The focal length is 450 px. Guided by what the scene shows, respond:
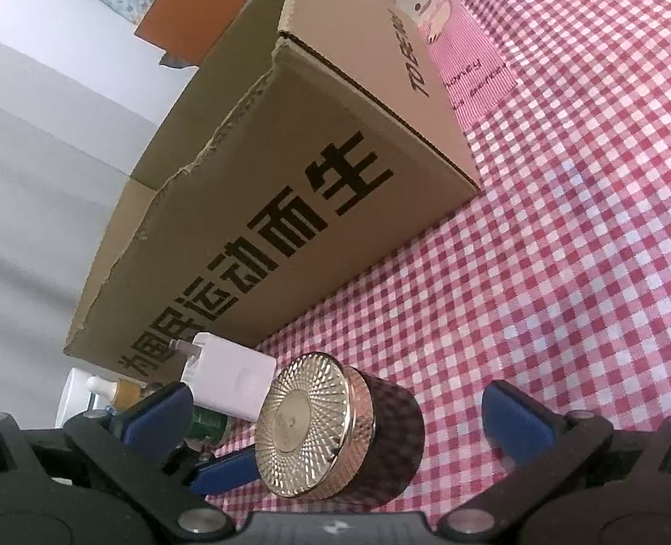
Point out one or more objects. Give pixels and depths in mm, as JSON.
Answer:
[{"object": "ribbed gold lid", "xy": [330, 433], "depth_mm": 146}, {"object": "pink card", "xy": [459, 61], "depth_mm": 254}, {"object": "white plug charger", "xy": [233, 384], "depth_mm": 256}, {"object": "open-topped cardboard box", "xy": [306, 164], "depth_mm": 181}]

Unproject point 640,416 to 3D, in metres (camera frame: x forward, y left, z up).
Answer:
(0.106, -0.088, -0.041)

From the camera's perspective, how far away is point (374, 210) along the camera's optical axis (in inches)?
8.00

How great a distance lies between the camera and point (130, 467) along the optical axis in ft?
0.23

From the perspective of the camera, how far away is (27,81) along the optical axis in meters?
1.23

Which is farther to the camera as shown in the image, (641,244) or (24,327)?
(24,327)

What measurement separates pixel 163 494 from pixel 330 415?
91 mm

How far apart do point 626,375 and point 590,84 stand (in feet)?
0.42

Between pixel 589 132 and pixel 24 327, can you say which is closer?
pixel 589 132

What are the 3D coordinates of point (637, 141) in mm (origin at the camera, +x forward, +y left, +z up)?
(139, -113, 50)

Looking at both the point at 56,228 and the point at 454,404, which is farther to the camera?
the point at 56,228

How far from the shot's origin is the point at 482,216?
19.1cm

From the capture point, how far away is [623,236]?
0.436 feet

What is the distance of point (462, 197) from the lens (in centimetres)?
19.7

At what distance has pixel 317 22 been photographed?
163 mm

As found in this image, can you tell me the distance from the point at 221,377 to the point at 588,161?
21.7 cm

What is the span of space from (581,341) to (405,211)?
0.10 m

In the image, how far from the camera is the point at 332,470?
0.461 feet
